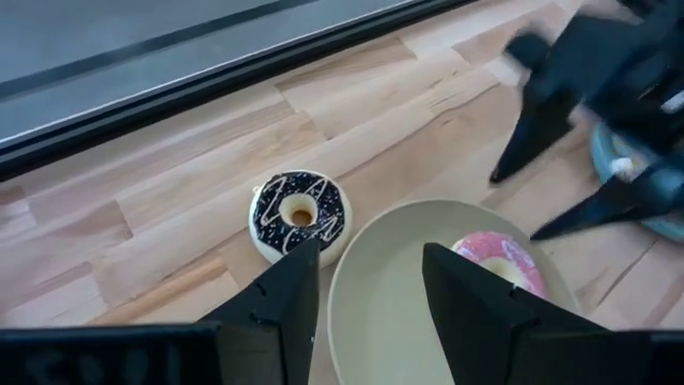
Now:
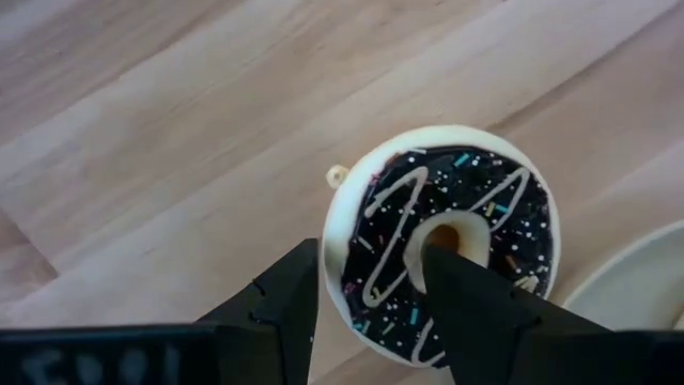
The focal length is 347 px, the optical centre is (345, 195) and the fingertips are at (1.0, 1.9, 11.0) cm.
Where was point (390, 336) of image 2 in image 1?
[272, 238]
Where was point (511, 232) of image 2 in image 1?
[323, 200]
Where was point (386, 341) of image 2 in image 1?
[271, 241]
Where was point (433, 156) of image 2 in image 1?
[288, 174]
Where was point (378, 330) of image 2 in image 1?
[267, 236]
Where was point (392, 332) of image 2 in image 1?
[273, 236]
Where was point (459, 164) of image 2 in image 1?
[298, 175]
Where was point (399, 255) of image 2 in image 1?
[276, 206]
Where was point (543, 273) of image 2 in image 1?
[339, 215]
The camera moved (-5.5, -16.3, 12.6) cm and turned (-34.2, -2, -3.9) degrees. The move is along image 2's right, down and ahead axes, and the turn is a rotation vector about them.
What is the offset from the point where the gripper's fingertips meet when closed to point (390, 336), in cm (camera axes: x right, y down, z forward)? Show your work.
Match in image 1: (272, 238)
Lens distortion: small
With the camera's turn undone = (272, 238) rotated by (34.2, 2, 3.9) degrees = (282, 12)
Disparity in y = 12 − 336 = -324 px
Pixels from centre = 12 − 195 = -183 px
Depth = (focal length × move down − pixels from centre × move ahead) / disparity = (347 × (-16.3) − (-183) × 12.6) / (-324) = (-5656.1 − (-2305.8)) / (-324) = -3350.3 / (-324) = 10.3 cm
Right of the camera = (x − centre x) × depth / focal length = (390 − 345) × 10.3 / 347 = 1.3 cm
Down from the camera = (y − centre y) × depth / focal length = (336 − 195) × 10.3 / 347 = 4.2 cm
From the fingertips = (right, down, depth) − fingertips = (1.3, 4.2, 10.3) − (1.0, 1.9, 11.0) = (0.3, 2.3, -0.7) cm
If I closed now, would that point be between the fingertips? no
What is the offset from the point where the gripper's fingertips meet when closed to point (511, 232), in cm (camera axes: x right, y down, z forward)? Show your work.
Match in image 1: (323, 200)
Lens distortion: small
With the camera's turn undone = (323, 200) rotated by (34.2, 2, 3.9) degrees = (340, -35)
Disparity in y = -35 − 232 = -267 px
Pixels from centre = -35 − 195 = -230 px
Depth = (focal length × move down − pixels from centre × move ahead) / disparity = (347 × (-16.3) − (-230) × 12.6) / (-267) = (-5656.1 − (-2898)) / (-267) = -2758.1 / (-267) = 10.3 cm
Right of the camera = (x − centre x) × depth / focal length = (511 − 345) × 10.3 / 347 = 4.9 cm
Down from the camera = (y − centre y) × depth / focal length = (232 − 195) × 10.3 / 347 = 1.1 cm
From the fingertips = (right, down, depth) − fingertips = (4.9, 1.1, 10.3) − (1.0, 1.9, 11.0) = (3.9, -0.8, -0.7) cm
If I closed now, would that point be between the fingertips? maybe
